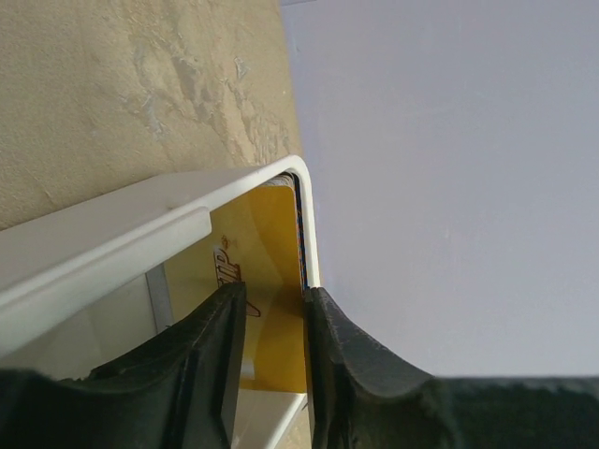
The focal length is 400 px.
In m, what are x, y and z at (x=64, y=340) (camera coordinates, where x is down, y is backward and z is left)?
(0.039, -0.132, 0.079)

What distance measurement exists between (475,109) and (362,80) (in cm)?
7.4

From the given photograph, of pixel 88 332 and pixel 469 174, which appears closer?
pixel 88 332

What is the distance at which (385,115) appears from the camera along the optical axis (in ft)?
0.89

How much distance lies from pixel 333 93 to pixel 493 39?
0.10 metres

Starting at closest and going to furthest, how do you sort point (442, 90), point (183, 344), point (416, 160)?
point (183, 344) < point (442, 90) < point (416, 160)

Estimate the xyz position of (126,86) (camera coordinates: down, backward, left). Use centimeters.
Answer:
(-5.2, -15.0, 6.5)

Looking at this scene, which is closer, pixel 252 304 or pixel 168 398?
pixel 168 398

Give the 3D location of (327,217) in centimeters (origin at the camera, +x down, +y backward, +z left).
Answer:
(-0.6, -32.3, -2.2)

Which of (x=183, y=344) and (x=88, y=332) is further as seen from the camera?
(x=88, y=332)

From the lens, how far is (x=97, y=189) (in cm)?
14.1

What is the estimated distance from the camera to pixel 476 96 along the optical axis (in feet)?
0.81

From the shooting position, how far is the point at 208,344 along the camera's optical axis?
9.4 centimetres

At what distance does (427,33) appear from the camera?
9.48 inches

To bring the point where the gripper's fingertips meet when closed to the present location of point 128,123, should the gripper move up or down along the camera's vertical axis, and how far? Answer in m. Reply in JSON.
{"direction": "up", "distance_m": 0.064}

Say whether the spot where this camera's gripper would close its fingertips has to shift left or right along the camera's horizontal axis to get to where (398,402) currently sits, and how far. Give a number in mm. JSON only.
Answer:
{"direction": "right", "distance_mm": 19}

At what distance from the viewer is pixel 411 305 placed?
1.084 ft

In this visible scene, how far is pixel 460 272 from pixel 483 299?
2.8 centimetres

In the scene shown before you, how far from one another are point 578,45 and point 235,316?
0.23 metres

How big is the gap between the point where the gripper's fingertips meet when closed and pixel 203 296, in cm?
2.8

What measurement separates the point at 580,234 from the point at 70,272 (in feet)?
0.95

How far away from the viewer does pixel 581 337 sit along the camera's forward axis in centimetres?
28.5

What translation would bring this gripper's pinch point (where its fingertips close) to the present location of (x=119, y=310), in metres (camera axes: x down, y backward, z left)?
(0.007, -0.005, 0.060)

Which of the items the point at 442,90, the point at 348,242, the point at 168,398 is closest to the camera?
the point at 168,398

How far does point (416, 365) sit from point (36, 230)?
329 mm

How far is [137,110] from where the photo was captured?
0.15 metres

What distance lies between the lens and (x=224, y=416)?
0.12 meters
